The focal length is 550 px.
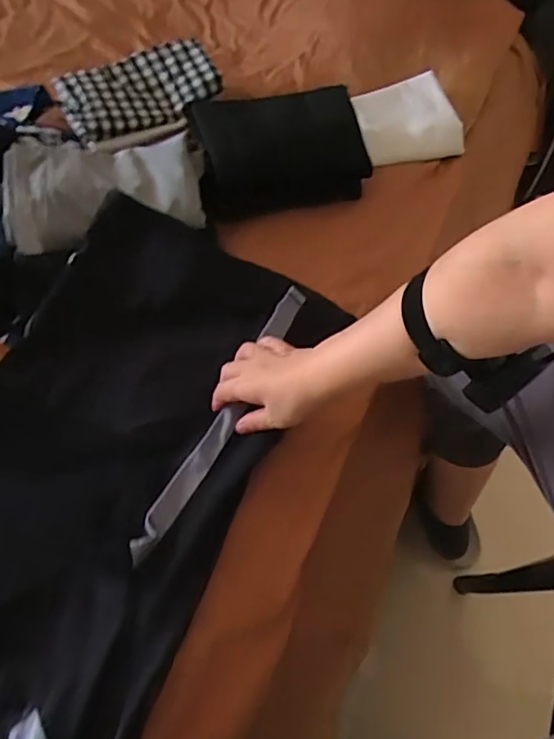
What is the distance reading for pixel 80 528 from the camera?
0.527m

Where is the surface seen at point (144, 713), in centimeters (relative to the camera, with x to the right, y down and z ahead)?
(-10.9, 28.2, 46.5)

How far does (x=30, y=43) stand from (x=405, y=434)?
1084mm

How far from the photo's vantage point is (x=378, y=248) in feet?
2.670

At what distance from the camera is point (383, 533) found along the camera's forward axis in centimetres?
77.4

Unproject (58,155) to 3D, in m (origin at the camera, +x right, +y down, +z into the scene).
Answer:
(-0.303, -0.298, 0.759)

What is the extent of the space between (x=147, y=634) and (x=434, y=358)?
345 millimetres

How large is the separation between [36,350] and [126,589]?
29.2 centimetres

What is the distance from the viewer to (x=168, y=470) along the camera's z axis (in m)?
0.569

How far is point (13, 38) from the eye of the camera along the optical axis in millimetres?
1107

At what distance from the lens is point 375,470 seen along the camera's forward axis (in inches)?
29.71

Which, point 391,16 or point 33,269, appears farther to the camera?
point 391,16

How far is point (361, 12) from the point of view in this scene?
38.65 inches

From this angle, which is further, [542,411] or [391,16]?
[391,16]

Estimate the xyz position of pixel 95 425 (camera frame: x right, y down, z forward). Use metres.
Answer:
(-0.196, 0.060, 0.601)

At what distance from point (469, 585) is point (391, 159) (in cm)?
72.9

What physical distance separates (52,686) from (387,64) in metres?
1.118

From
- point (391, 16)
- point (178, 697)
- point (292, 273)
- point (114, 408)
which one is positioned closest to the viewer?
point (178, 697)

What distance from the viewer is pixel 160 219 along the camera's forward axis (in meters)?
0.714

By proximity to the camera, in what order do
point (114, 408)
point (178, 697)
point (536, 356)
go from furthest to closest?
point (114, 408), point (178, 697), point (536, 356)

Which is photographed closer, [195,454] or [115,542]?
[115,542]

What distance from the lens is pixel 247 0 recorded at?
1170 mm

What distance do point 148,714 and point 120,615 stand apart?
0.080 meters
